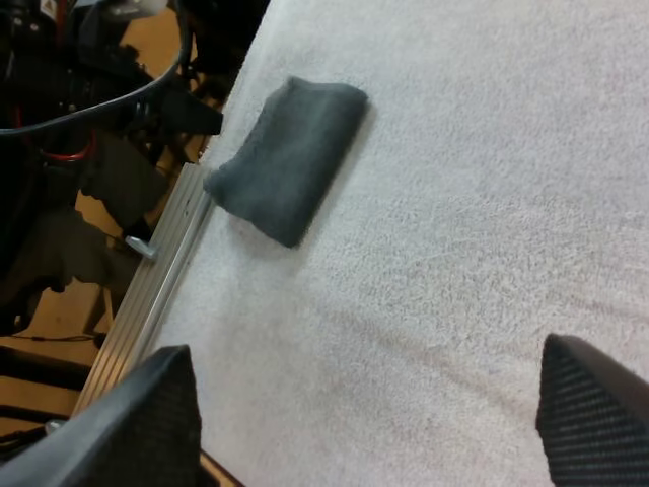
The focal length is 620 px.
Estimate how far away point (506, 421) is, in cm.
35.7
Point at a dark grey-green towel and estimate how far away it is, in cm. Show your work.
Position in the image: (274, 185)
Opposite edges: (247, 219), (330, 83)
Size in the image = √((330 - 247)² + (219 - 83)²) = 159 px
Actual size ≈ 14.5 cm
Distance from the camera = focal length × actual size / size in the image = 620 × 14.5 / 159 = 56.5 cm
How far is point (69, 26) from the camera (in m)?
0.479
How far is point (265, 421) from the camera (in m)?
0.501
